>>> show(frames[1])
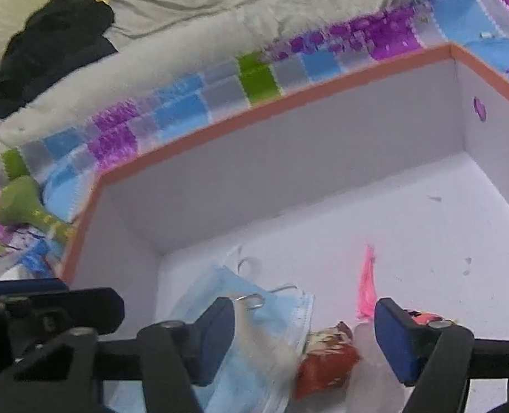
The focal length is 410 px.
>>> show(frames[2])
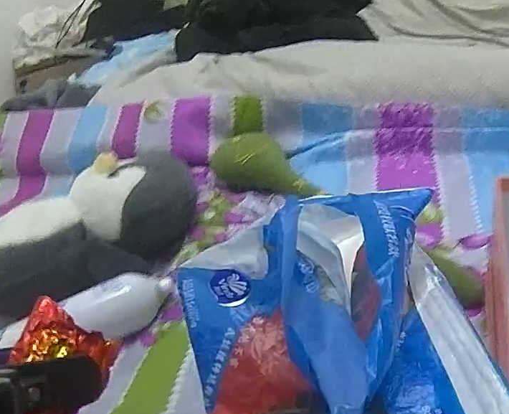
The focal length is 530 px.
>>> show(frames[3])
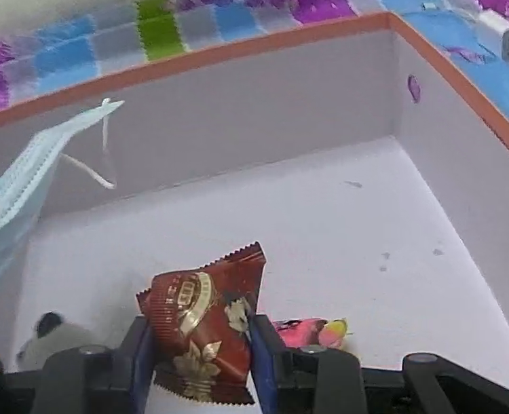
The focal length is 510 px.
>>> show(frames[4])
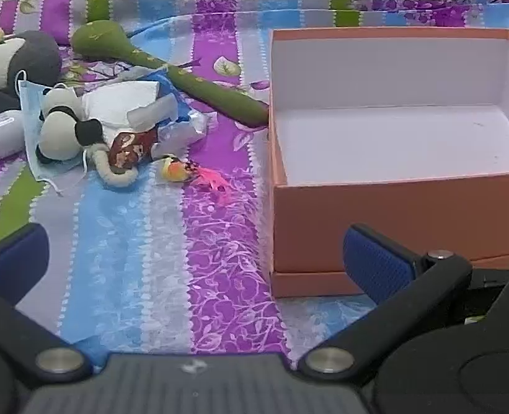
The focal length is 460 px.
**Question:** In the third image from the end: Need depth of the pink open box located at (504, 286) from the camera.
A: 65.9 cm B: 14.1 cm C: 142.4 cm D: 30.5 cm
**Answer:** D

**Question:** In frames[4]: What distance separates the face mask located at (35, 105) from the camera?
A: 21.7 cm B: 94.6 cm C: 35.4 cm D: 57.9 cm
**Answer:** D

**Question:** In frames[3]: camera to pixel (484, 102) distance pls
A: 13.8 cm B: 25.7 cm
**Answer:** B

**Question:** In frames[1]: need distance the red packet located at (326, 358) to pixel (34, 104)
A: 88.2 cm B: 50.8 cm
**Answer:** A

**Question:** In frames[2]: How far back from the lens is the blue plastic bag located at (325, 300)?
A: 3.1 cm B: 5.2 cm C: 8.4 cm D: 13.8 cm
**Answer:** D

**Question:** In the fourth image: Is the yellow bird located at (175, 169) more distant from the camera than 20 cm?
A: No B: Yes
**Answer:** B

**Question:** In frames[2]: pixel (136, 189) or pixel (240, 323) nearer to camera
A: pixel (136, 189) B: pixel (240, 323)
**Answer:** B

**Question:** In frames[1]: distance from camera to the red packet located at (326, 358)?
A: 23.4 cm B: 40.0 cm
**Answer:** A

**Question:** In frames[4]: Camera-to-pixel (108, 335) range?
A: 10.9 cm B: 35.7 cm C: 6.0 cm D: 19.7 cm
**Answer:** B

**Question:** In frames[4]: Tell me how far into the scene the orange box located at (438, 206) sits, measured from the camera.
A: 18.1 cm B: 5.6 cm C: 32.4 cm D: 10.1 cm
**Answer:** C

